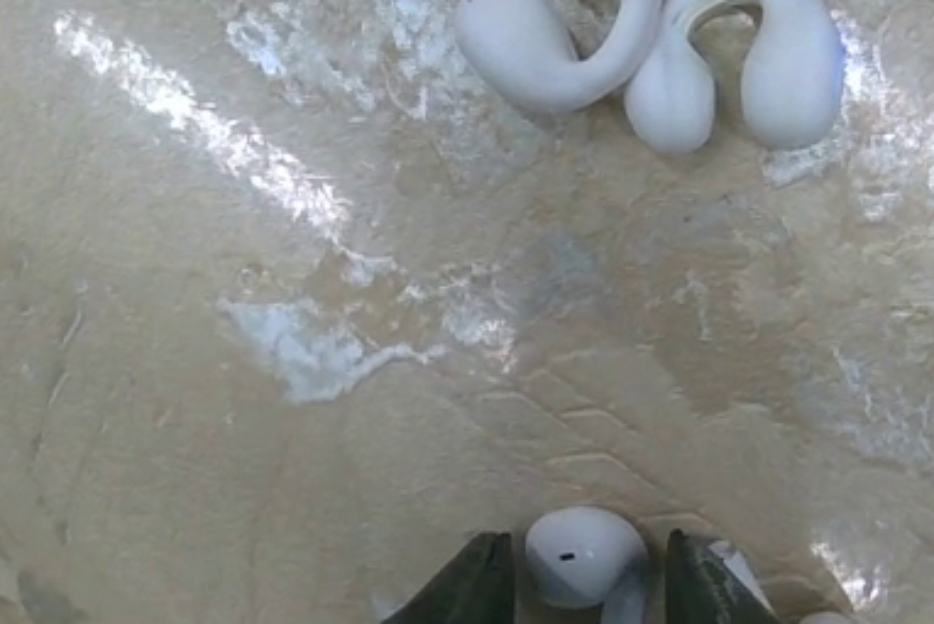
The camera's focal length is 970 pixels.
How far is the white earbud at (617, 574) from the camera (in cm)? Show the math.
Actual span: about 1.5 cm
Edge pixels: (569, 609), (646, 555)
Span in the image = sqrt((646 - 569)^2 + (609 - 555)^2) = 94 px
Distance = focal length * actual span / span in the image = 970 * 1.5 / 94 = 15.5 cm
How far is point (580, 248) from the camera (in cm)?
13.9
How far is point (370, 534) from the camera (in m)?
0.156
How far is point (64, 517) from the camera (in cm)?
16.0
